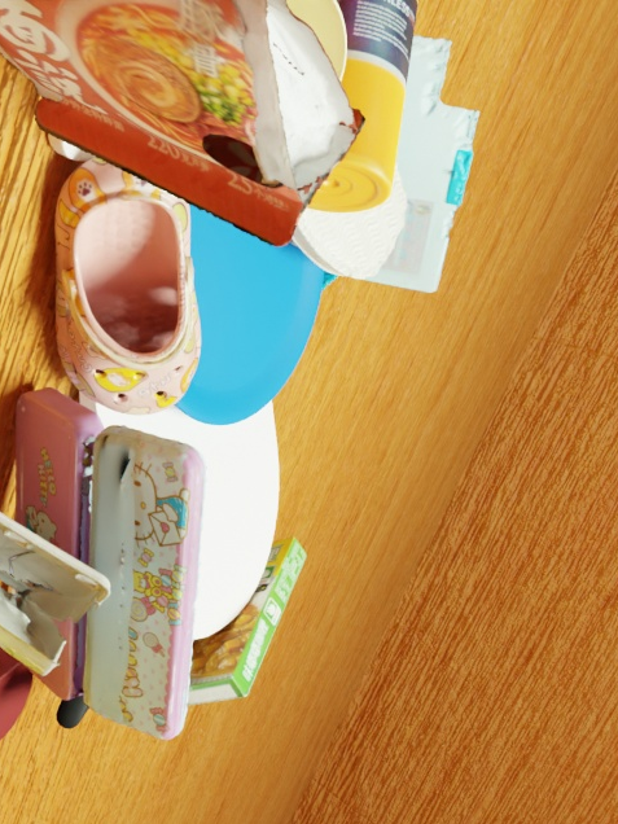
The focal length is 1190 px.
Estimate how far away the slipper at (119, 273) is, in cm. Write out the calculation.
Edges: (124, 172), (127, 414)
Physical span across the line of sight: about 14.6 cm
Span in pixels = sqrt((127 - 124)^2 + (414 - 172)^2) = 242 px
Distance = focal length * physical span / span in pixels = 1190 * 14.6 / 242 = 71.8 cm
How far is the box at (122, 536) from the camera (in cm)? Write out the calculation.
Edges: (69, 398), (69, 729)
Physical span across the line of sight: about 21.3 cm
Span in pixels = 729 - 398 = 331 px
Distance = focal length * physical span / span in pixels = 1190 * 21.3 / 331 = 76.6 cm
